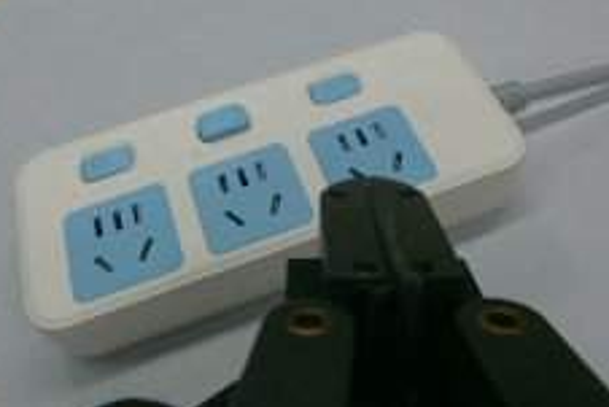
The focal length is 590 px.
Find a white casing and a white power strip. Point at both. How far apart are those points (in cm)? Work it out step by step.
White casing: at (413, 71), depth ≈ 21.4 cm
White power strip: at (168, 206), depth ≈ 18.8 cm
Offset in the image plane ≈ 9.6 cm
Depth offset = 21.4 − 18.8 = 2.6 cm
Straight-line distance = √(offset in the image plane² + depth offset²) = √(9.6² + 2.6²) = 9.9 cm
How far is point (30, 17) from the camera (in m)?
0.296
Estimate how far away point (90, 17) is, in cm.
29.3
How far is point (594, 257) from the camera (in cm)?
20.0
